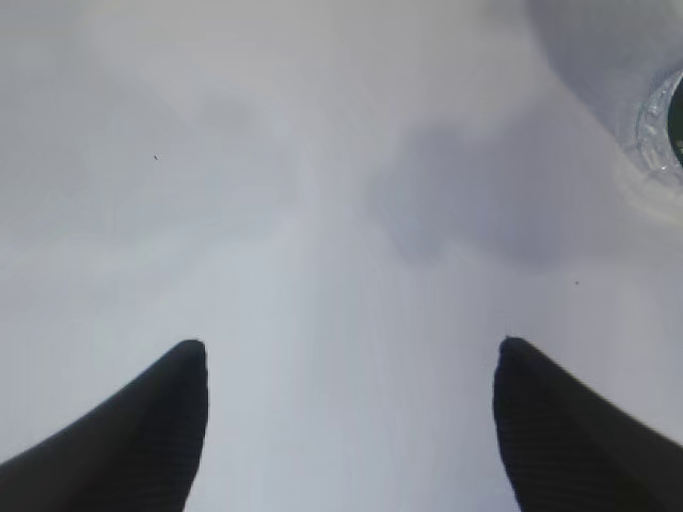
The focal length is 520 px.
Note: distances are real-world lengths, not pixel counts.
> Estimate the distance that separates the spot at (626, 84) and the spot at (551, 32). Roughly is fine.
~4 cm
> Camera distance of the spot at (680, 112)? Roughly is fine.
~22 cm
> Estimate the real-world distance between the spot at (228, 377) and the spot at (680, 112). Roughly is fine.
~23 cm
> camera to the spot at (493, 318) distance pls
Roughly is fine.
~26 cm
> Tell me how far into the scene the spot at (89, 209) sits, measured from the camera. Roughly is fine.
~26 cm
